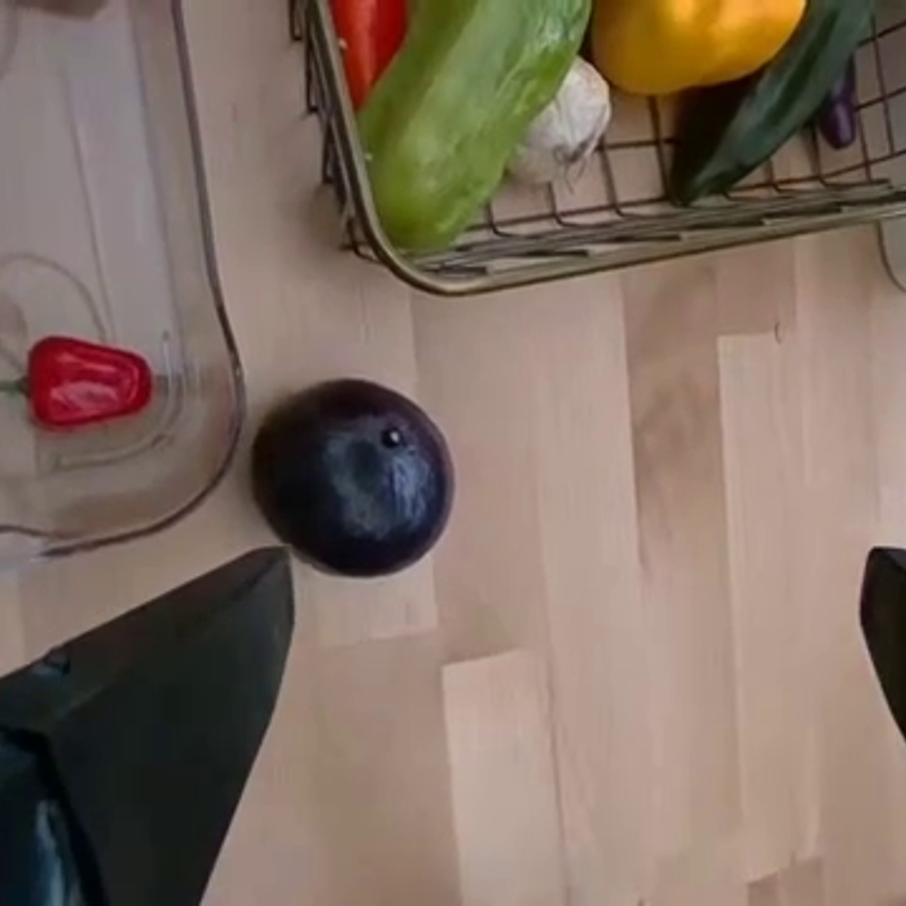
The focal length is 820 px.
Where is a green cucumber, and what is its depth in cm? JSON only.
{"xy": [471, 79], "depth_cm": 24.2}
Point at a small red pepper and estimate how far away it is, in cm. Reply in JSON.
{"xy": [86, 386], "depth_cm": 24.7}
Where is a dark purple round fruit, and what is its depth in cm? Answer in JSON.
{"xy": [348, 454], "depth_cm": 25.5}
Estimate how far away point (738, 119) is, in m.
0.321
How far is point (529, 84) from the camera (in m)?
0.251
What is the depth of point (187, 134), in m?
0.281
